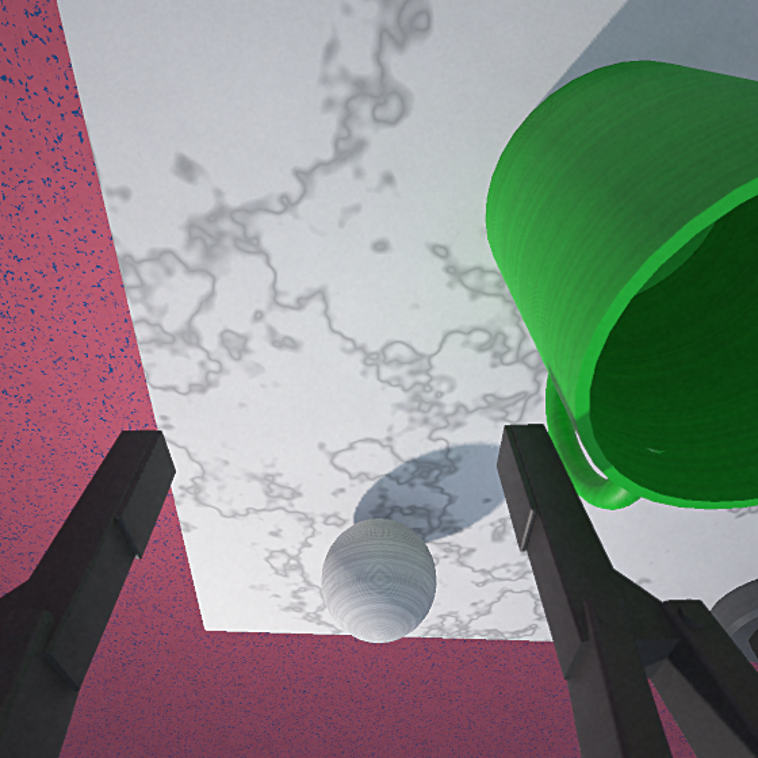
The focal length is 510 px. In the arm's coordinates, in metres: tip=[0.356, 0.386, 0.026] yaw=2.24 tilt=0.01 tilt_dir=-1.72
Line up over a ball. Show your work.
Ball: pixel (378, 581)
Spot straight below the gripper: (349, 287)
Offset right in the image ~ 0.011 m
Offset up in the image ~ -0.136 m
Image right, in the arm's axes = (cos(yaw), sin(yaw)) = (cos(2.24), sin(2.24)) = (-0.620, 0.784)
Image up, in the arm's axes = (-sin(yaw), cos(yaw)) = (-0.784, -0.620)
Move = offset right * image right + offset up * image up = 0.011 * (-0.620, 0.784) + (-0.136) * (-0.784, -0.620) = (0.100, 0.093) m
New position = tip + move = (0.356, 0.386) + (0.100, 0.093) = (0.456, 0.479) m
Length of the move = sqrt(0.100**2 + 0.093**2) = 0.137 m
Lined up already (within 0.02 m)? 0.137 >= 0.02, so no
